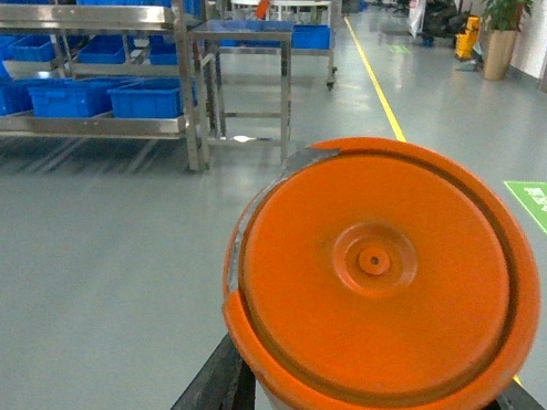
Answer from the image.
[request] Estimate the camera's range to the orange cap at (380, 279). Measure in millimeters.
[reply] 66 millimeters
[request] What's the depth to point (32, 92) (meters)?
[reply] 2.342 meters
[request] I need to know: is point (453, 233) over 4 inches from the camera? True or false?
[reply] False
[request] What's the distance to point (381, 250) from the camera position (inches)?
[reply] 2.6 inches
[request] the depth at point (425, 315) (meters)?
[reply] 0.063 meters
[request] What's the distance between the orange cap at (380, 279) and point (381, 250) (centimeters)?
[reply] 0.4 centimeters
